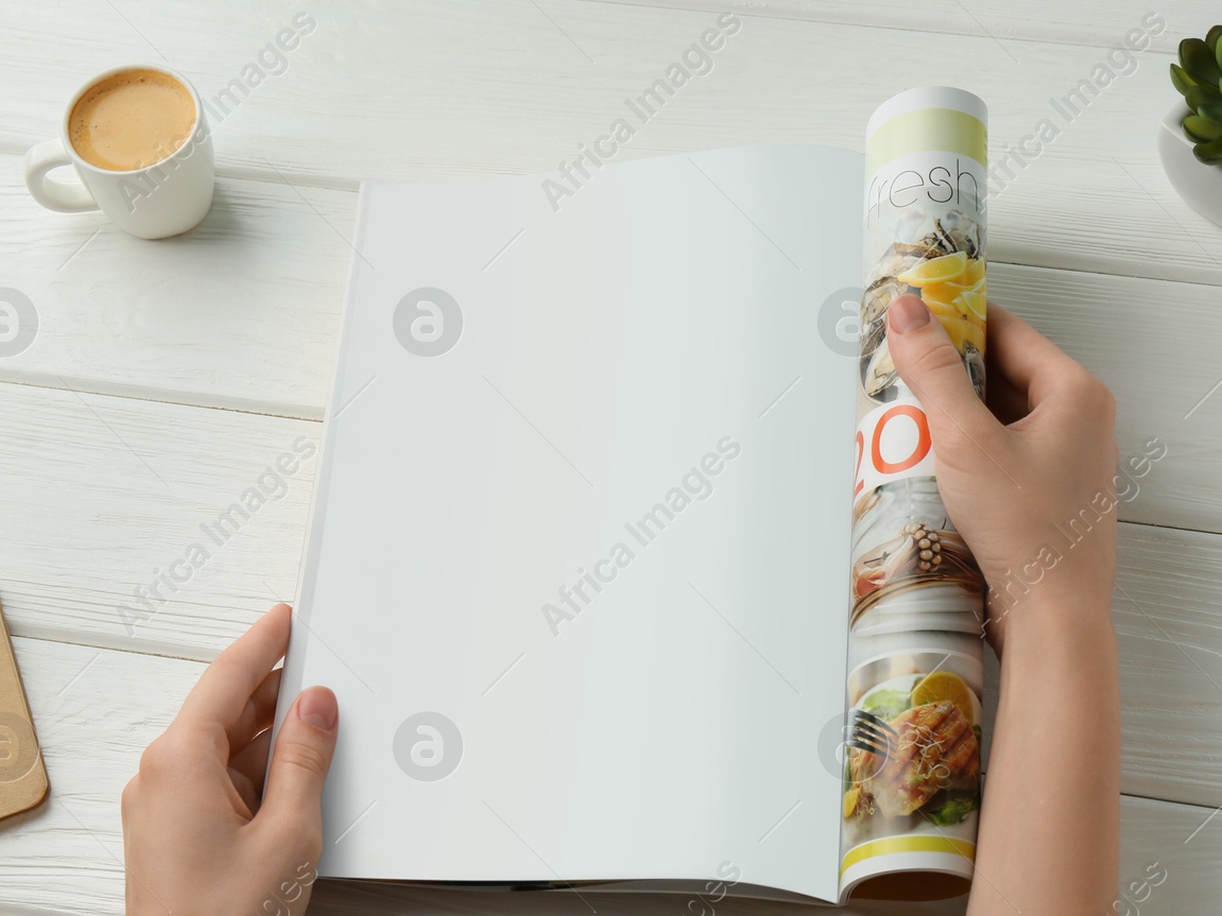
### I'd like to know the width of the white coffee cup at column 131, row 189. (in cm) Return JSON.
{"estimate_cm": 7.9}

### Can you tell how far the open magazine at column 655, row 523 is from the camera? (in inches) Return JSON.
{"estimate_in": 21.7}

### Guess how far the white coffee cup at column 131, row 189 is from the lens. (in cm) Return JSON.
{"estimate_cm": 60.4}

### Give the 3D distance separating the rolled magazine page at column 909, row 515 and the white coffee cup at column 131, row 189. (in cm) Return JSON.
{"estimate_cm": 34.1}

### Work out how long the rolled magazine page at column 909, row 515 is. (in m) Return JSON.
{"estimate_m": 0.284}

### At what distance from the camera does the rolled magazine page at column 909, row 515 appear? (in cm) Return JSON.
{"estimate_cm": 52.9}

